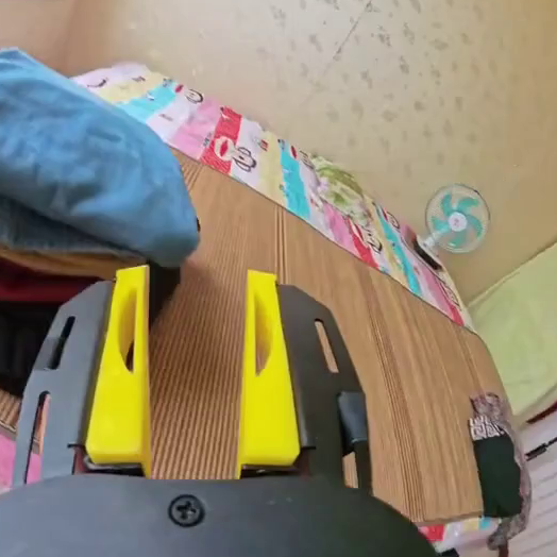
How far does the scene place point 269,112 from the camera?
146.5cm

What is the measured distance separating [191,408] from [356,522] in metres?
0.39

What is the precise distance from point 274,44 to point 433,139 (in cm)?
99.1

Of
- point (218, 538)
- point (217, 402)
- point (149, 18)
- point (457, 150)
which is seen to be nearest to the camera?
point (218, 538)

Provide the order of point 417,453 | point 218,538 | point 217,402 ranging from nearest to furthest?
point 218,538
point 217,402
point 417,453

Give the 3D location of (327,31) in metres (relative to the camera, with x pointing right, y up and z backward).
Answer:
(0.320, 1.195, -1.196)

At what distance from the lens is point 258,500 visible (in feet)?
0.16

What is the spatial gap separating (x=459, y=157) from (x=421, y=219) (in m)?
0.45

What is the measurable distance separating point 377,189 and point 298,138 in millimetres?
554

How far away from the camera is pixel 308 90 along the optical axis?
1.39 m

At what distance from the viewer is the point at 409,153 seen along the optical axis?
1580 millimetres

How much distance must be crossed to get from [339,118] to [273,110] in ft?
1.16

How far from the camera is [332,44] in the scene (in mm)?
1238

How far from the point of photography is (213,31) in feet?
3.87

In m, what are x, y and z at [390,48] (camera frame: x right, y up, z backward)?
(0.643, 1.136, -1.238)

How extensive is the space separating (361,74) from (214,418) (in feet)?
5.40

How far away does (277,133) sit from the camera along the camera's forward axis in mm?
1538

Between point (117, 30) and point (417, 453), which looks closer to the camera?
point (417, 453)

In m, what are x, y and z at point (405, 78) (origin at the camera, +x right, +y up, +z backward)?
(0.724, 1.017, -1.330)

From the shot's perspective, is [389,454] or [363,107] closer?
[389,454]

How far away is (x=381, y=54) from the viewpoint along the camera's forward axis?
4.141ft

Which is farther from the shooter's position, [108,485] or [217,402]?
[217,402]

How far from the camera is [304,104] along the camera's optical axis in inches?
56.76
